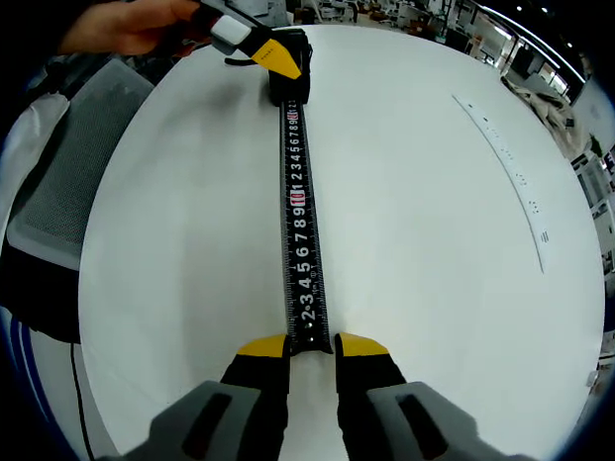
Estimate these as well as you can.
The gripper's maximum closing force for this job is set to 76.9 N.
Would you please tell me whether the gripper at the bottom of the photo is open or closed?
Slightly open

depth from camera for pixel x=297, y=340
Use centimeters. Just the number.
10.9

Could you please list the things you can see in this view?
I can see a black tape measure with white numbers, a white power strip, a white table, a hand, a grey mesh chair and grippers with yellow tips.

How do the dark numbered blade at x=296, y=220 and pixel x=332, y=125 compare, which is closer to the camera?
dark numbered blade at x=296, y=220

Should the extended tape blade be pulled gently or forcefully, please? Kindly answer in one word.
Gently

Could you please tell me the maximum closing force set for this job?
76.9 N

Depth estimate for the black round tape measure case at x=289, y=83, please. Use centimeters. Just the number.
17.8

